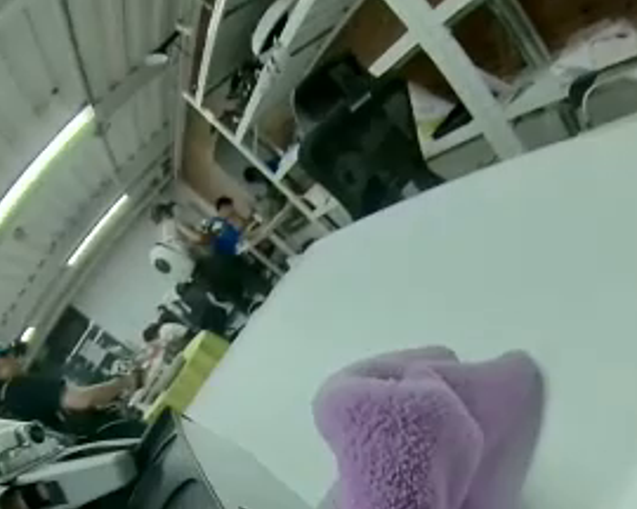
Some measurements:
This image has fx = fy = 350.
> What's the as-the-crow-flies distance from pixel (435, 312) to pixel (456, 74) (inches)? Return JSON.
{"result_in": 52.6}
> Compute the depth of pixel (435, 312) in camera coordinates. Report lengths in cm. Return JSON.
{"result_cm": 24.3}
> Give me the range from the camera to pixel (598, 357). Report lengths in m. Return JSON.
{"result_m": 0.117}
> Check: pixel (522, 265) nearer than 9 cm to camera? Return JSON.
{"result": false}
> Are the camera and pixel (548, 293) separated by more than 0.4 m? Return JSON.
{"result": false}
